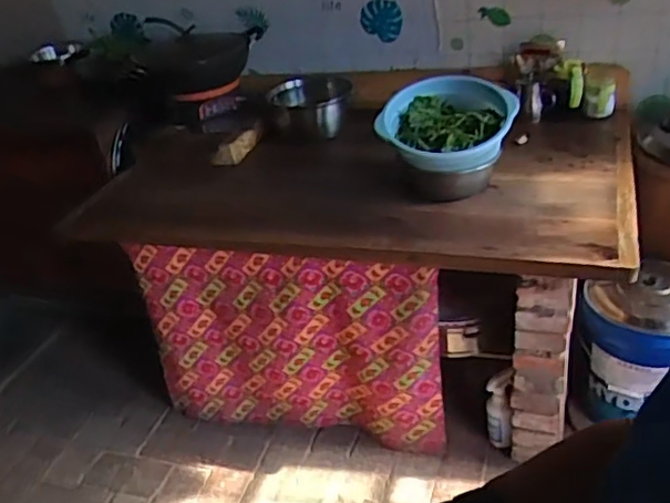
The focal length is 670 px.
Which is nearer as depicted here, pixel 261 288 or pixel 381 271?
pixel 381 271

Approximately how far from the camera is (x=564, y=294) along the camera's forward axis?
4.628ft

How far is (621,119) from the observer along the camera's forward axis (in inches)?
75.67

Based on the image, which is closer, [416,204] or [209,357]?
[416,204]

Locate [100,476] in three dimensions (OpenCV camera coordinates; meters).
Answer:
(-0.676, 0.649, 1.930)

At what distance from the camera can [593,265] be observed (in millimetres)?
1295

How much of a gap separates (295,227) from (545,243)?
1.854 ft

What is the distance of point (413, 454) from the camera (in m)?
1.837

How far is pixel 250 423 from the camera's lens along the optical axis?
1989 mm

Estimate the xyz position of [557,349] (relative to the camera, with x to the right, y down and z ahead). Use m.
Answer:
(0.500, 0.220, 1.506)

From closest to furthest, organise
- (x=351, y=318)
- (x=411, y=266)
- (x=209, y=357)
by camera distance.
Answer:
(x=411, y=266) → (x=351, y=318) → (x=209, y=357)

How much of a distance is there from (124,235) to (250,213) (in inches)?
12.21

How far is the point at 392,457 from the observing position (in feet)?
6.044

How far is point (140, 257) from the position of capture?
5.702ft

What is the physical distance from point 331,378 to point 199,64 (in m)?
1.044

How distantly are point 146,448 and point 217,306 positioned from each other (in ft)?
1.819

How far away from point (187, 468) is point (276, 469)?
270mm

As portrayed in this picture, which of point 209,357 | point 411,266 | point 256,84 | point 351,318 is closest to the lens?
point 411,266

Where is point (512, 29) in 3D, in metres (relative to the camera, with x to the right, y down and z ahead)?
(0.533, -0.668, 2.015)

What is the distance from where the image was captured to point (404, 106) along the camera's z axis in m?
1.647

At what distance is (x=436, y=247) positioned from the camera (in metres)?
1.390

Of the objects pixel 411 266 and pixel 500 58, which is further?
pixel 500 58

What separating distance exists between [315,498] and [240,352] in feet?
1.410
